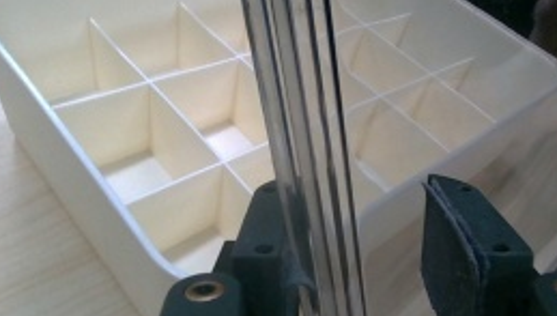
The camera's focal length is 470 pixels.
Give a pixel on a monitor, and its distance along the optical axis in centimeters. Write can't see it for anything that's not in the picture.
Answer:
can't see it
Can you measure the spot at [20, 39] to the spot at [312, 33]?
Answer:
23.2 cm.
The white tray at [56, 56] is less than 40 cm from camera, true? Write can't see it for anything that's not in the picture.
Answer:
Yes.
